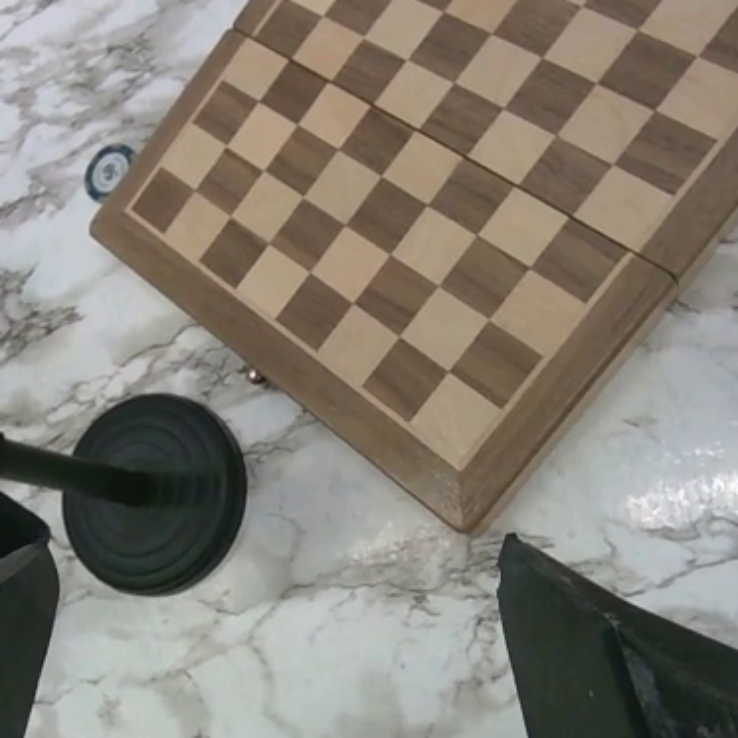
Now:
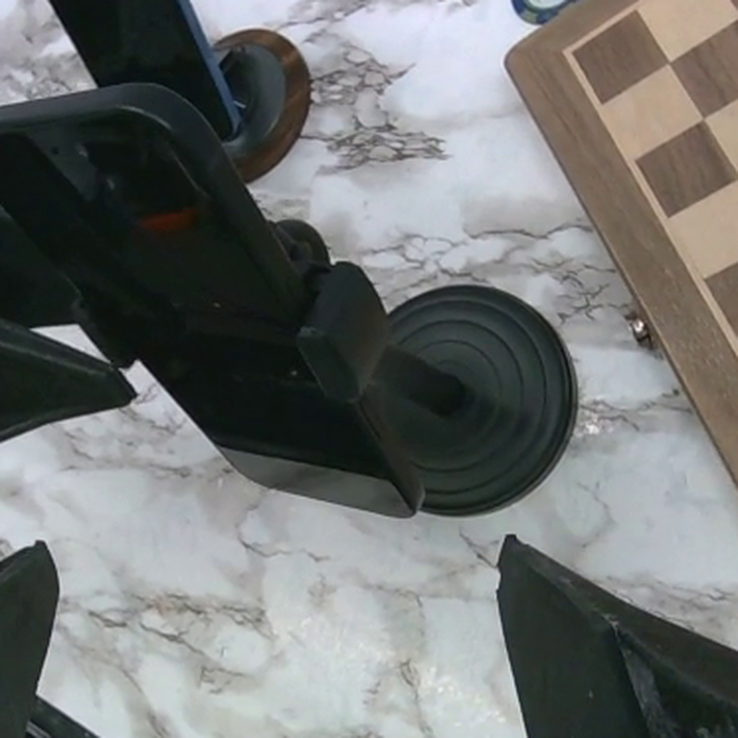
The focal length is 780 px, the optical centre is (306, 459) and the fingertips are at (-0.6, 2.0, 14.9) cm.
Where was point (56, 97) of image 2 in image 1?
out of view
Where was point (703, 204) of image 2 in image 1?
[253, 270]
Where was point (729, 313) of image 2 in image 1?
[300, 334]
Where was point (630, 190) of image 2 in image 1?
[204, 282]
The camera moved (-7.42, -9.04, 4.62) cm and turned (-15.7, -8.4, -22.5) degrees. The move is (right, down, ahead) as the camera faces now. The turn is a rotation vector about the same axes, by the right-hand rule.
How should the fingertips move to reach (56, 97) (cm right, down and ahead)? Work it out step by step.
Match in image 1: out of view, so can't triangulate
Estimated depth ≈ 14.7 cm
Right of the camera = (x - centre x) * depth / focal length = (56 - 306) * 14.7 / 780 = -4.7 cm
Down from the camera = (y - centre y) * depth / focal length = (97 - 459) * 14.7 / 780 = -6.8 cm
From the fingertips = (right, down, depth) - fingertips = (-4.7, -6.8, 14.7) - (-0.6, 2.0, 14.9) = (-4.1, -8.8, -0.2) cm
Between the fingers? no
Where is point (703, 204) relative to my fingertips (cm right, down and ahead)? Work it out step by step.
Match in image 1: (253, 270)
Lens distortion: small
Without the rotation = (253, 270) rotated by (15.7, 8.4, 22.5) degrees = (497, 41)
Disparity in x = 497 - 703 = -206 px
Pixels from centre = 497 - 306 = 191 px
Depth = (focal length * move right - pixels from centre * move ahead) / disparity = (780 * (-7.42) - 191 * 4.62) / (-206) = (-5787.6 - 882.42) / (-206) = -6670.02 / (-206) = 32.4 cm
Right of the camera ≈ 16.7 cm
Down from the camera ≈ -10.7 cm
From the fingertips = (right, down, depth) - fingertips = (16.7, -10.7, 32.4) - (-0.6, 2.0, 14.9) = (17.3, -12.7, 17.5) cm
Between the fingers? no
